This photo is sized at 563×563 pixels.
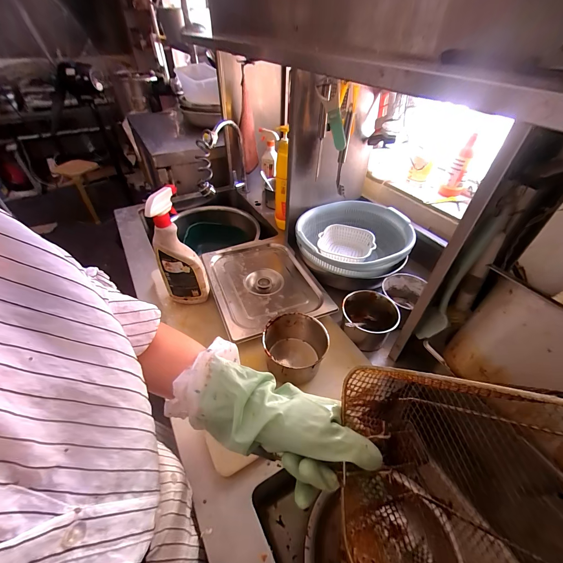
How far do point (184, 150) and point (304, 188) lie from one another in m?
0.591

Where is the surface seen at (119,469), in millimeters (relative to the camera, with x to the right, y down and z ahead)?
(-113, 131, 190)

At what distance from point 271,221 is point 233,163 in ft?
1.019

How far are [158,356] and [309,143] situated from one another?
2.000 ft

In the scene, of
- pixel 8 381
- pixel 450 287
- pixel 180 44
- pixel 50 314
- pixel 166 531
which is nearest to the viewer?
pixel 8 381

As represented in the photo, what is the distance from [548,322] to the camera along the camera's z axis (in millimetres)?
309

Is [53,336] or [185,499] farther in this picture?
[185,499]

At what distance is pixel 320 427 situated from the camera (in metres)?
0.250

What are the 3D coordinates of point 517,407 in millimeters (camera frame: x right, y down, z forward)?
(204, 109, 236)

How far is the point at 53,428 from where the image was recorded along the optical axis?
177 mm

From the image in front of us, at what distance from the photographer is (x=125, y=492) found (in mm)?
191

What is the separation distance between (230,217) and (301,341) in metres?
0.732

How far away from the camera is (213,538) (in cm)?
39.0

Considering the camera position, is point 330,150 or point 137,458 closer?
point 137,458

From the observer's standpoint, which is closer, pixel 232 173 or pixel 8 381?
pixel 8 381

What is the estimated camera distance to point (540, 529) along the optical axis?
444 mm

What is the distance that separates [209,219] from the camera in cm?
115.1

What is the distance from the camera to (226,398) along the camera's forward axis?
0.281 metres

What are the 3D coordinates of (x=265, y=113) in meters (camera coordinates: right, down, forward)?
(-0.073, -0.771, 1.256)

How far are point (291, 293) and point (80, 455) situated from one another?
1.764 ft

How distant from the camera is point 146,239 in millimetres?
925

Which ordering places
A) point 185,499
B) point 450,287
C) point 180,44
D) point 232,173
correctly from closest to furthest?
1. point 185,499
2. point 450,287
3. point 232,173
4. point 180,44

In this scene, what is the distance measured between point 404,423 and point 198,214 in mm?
1059
